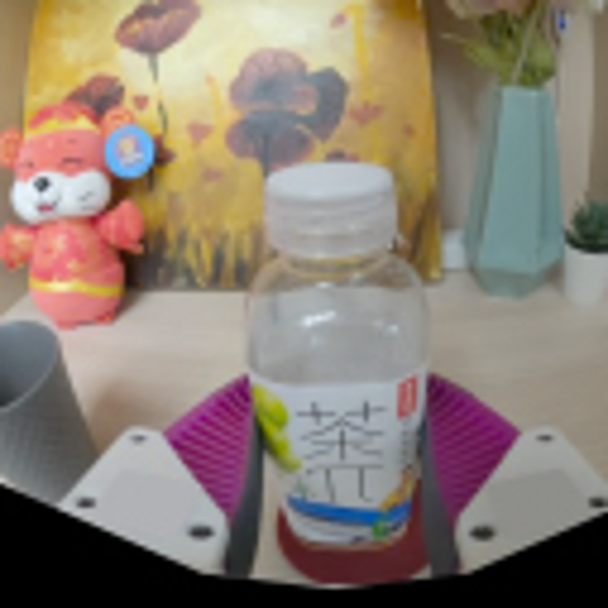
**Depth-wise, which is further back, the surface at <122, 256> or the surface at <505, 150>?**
surface at <122, 256>

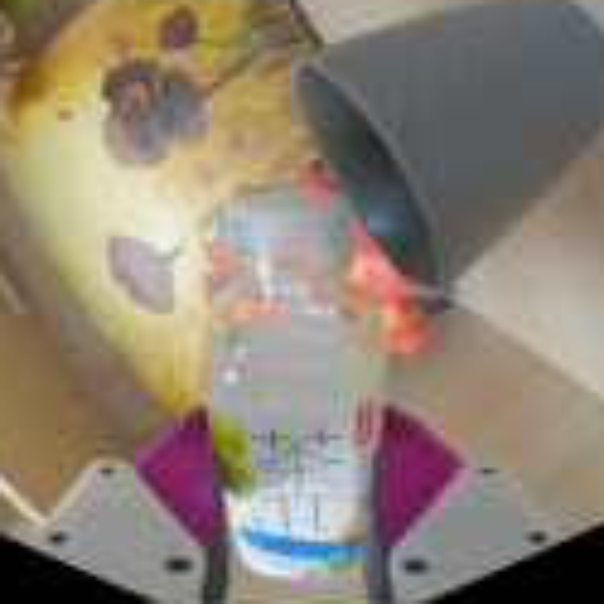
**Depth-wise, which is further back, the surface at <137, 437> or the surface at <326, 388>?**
surface at <137, 437>

